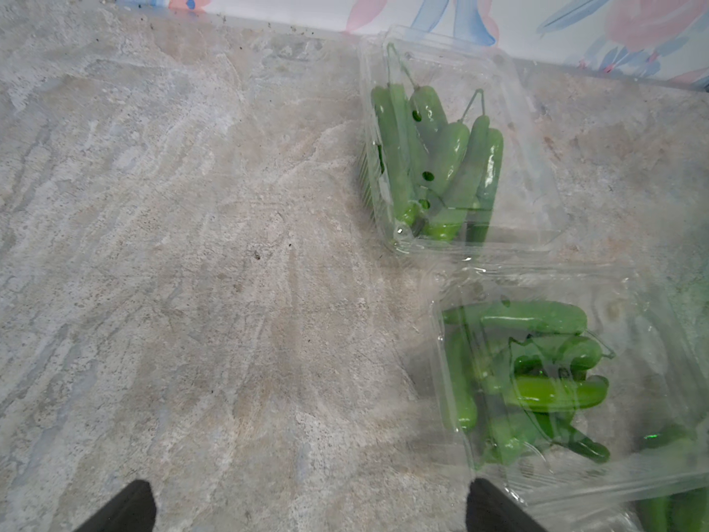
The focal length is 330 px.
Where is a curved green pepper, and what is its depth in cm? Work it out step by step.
Location: (541, 316)
Edges: (443, 311), (586, 319)
Span in pixels = √((586 − 443)² + (319 − 311)²) = 143 px
Real span ≈ 9.5 cm
Distance from the camera = focal length × real span ÷ span in pixels = 330 × 9.5 ÷ 143 = 21.9 cm
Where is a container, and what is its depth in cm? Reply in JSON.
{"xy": [435, 196], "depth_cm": 24.0}
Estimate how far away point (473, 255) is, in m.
0.276
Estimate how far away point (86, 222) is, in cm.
22.1
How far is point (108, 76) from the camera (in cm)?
26.3
